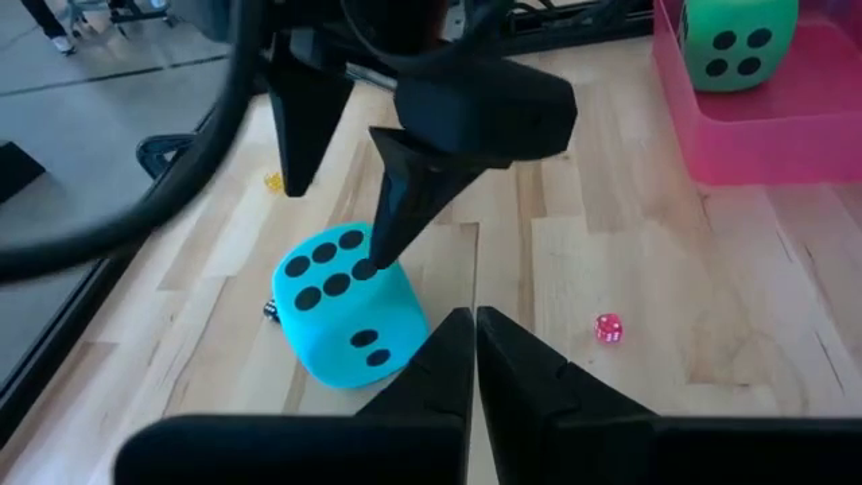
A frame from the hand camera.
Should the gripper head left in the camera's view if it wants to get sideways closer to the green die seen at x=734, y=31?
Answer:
No
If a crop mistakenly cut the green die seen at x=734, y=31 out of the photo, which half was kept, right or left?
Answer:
Left
